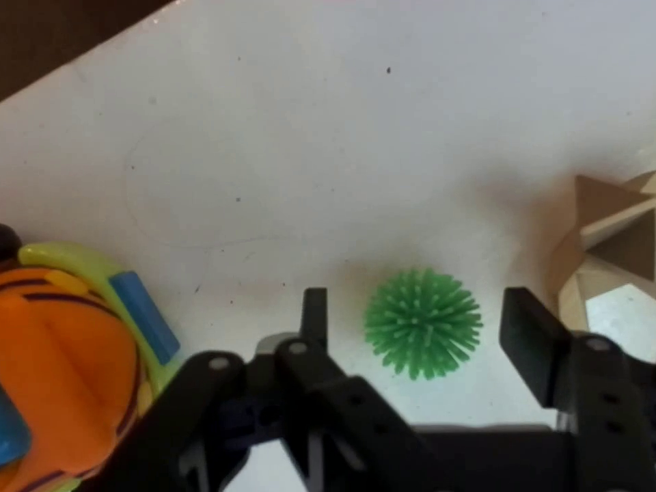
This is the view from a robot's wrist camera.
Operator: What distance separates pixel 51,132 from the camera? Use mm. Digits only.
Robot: 175
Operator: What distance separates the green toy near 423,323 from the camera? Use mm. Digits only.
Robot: 163
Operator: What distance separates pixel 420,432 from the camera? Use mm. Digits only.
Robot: 93
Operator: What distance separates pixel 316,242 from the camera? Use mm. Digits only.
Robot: 186
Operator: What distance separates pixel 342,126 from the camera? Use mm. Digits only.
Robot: 182
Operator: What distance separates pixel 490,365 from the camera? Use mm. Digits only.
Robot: 196
